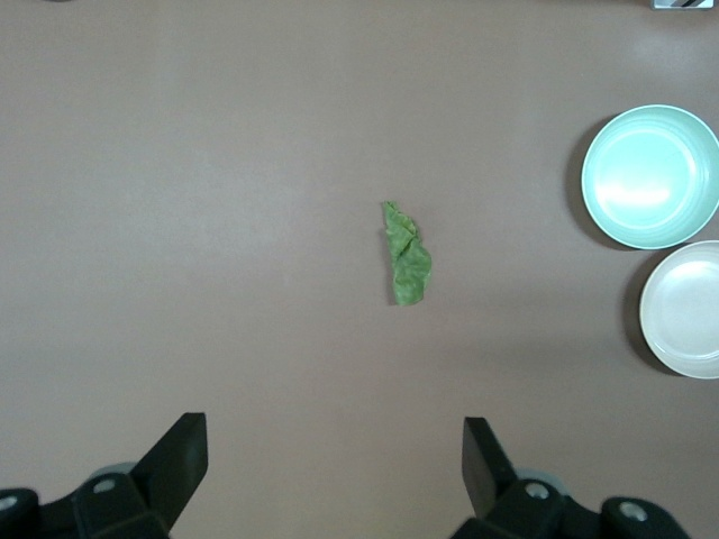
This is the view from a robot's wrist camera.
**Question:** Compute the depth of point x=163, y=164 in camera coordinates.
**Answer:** 0.635 metres from the camera.

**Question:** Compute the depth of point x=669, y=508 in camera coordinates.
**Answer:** 0.660 metres from the camera.

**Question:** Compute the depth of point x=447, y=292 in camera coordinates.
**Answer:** 0.643 metres from the camera.

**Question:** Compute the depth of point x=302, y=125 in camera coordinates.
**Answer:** 0.629 metres from the camera.

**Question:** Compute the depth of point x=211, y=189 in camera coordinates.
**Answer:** 0.637 metres from the camera.

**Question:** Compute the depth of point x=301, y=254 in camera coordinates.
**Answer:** 0.642 metres from the camera.

